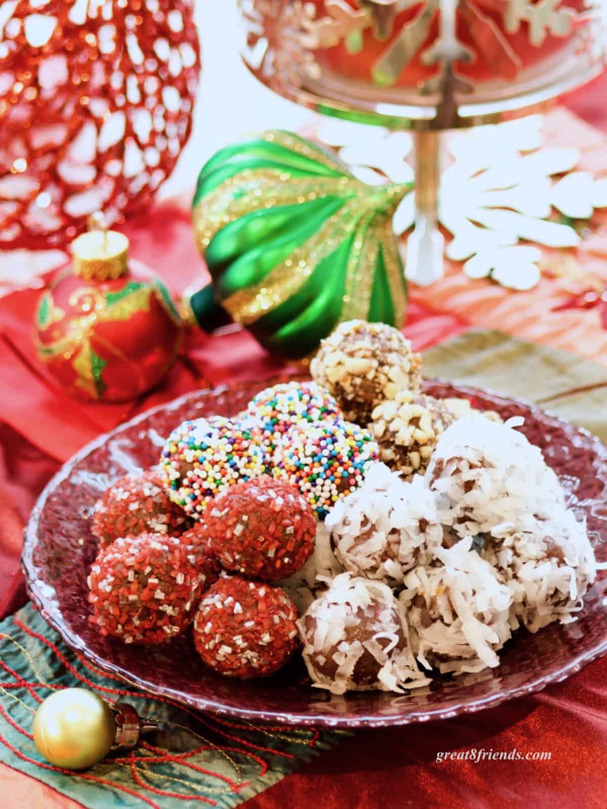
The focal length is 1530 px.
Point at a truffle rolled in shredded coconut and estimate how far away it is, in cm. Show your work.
Pixel: (490, 479)
Edge pixels: (432, 456), (563, 506)
Apparent size = √((563 − 432)² + (506 − 456)²) = 140 px
Real size ≈ 3.9 cm
Distance from the camera = focal length × real size / apparent size = 1530 × 3.9 / 140 = 42.6 cm
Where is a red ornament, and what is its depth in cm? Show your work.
Pixel: (106, 323)
Edge pixels: (93, 232), (119, 400)
Apparent size = √((119 − 93)² + (400 − 232)²) = 170 px
Real size ≈ 6.4 cm
Distance from the camera = focal length × real size / apparent size = 1530 × 6.4 / 170 = 57.6 cm
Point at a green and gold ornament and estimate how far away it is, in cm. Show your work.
Pixel: (295, 243)
Edge pixels: (204, 168), (398, 326)
Apparent size = √((398 − 204)² + (326 − 168)²) = 250 px
Real size ≈ 9.4 cm
Distance from the camera = focal length × real size / apparent size = 1530 × 9.4 / 250 = 57.5 cm
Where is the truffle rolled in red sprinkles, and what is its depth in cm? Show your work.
Pixel: (143, 589)
Edge pixels: (93, 624), (188, 559)
Apparent size = √((188 − 93)² + (624 − 559)²) = 115 px
Real size ≈ 3.2 cm
Distance from the camera = focal length × real size / apparent size = 1530 × 3.2 / 115 = 42.6 cm
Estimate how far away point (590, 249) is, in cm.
65.7
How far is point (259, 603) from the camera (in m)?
0.42
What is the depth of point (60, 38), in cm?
58.4
